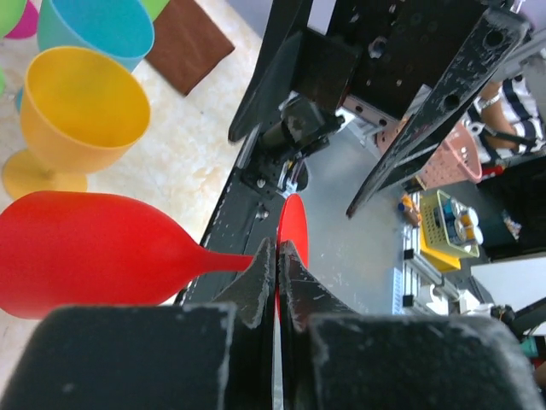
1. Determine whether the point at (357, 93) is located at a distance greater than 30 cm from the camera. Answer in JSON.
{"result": false}
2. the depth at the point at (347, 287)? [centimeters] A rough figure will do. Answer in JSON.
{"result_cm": 64}
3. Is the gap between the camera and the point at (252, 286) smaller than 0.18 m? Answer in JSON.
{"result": true}
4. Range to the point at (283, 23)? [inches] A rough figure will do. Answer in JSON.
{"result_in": 8}
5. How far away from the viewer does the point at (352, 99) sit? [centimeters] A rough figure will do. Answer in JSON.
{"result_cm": 23}
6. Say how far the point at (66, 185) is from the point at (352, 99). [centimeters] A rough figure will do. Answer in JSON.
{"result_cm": 31}
